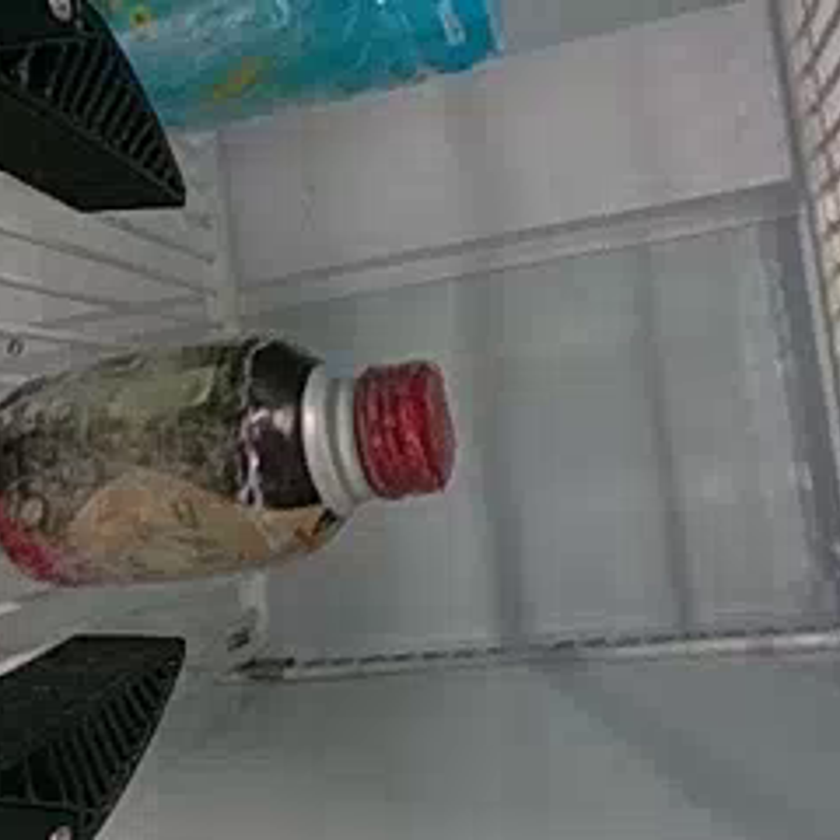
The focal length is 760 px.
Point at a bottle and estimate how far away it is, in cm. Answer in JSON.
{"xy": [187, 463], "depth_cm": 19.6}
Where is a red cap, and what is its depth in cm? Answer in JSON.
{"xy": [404, 411], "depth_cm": 19.7}
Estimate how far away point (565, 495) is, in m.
0.36
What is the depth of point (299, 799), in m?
0.21
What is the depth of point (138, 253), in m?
0.34
